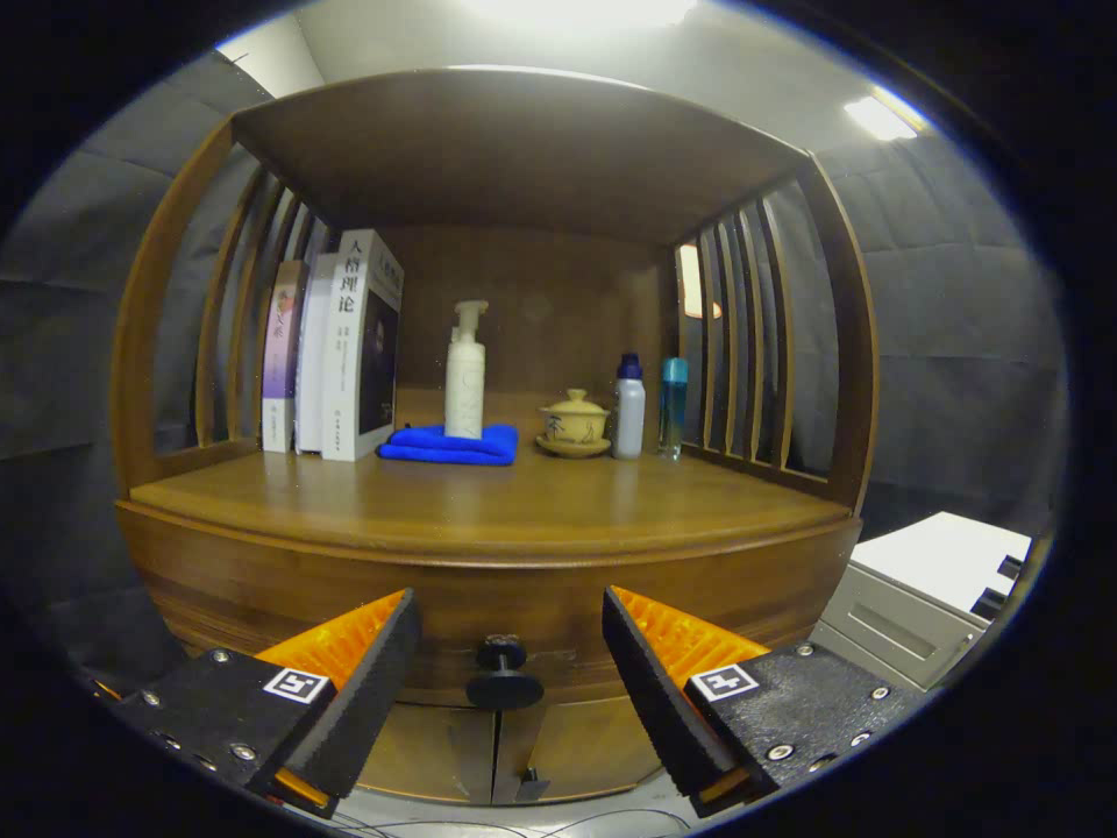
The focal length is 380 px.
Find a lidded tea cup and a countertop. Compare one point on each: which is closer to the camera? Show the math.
Lidded tea cup: at (574, 425), depth ~ 41.9 cm
Countertop: at (498, 506), depth ~ 24.6 cm
Compare the depths: 24.6 < 41.9
Closer to the camera: countertop
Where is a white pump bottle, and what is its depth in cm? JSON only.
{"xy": [465, 373], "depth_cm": 40.7}
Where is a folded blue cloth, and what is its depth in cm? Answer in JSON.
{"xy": [449, 444], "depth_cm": 37.7}
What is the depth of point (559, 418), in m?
0.423
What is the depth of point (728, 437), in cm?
39.8
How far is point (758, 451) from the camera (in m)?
0.347
